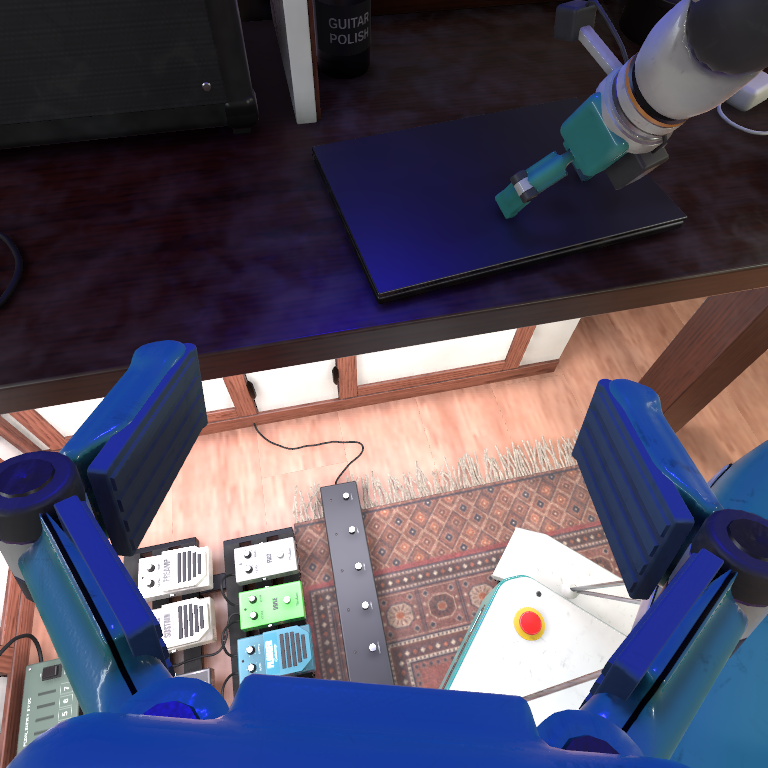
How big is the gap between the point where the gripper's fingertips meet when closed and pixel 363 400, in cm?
111.5

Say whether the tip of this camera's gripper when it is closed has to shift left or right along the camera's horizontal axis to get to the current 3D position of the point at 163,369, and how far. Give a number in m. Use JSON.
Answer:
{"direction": "left", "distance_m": 0.051}

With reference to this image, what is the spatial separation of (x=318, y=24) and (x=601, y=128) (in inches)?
16.05

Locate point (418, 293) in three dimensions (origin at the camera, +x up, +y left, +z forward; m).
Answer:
(0.084, -0.032, 0.499)

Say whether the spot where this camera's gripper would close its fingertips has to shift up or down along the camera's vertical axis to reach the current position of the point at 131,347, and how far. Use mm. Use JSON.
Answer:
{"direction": "up", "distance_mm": 35}

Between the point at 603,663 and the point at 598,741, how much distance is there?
0.88m

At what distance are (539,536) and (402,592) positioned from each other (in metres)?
0.29

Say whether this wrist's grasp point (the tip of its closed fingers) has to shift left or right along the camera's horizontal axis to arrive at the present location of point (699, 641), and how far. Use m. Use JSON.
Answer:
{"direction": "right", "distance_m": 0.045}

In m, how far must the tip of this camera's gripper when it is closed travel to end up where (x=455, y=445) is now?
1.11

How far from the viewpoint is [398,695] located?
5.8 cm

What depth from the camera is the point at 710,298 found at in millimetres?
799

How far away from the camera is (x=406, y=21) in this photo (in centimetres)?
77.7

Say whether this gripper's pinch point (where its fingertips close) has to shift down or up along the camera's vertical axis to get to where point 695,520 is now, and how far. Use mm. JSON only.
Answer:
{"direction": "down", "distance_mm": 21}

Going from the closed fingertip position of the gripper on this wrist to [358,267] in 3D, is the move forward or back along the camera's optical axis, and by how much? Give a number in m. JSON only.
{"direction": "forward", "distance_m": 0.384}

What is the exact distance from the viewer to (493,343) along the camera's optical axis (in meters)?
1.18

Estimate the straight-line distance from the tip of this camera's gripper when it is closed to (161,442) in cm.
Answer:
5.5

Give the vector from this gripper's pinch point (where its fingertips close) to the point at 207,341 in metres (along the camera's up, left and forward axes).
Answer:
(0.041, 0.157, 0.332)

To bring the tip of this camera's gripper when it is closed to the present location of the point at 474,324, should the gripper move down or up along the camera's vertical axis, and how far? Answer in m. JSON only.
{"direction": "up", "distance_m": 0.060}

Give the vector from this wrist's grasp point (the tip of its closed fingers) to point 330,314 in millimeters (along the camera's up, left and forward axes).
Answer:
(67, 51, 352)

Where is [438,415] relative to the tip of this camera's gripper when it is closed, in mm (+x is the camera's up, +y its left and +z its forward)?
(-71, -126, 1131)
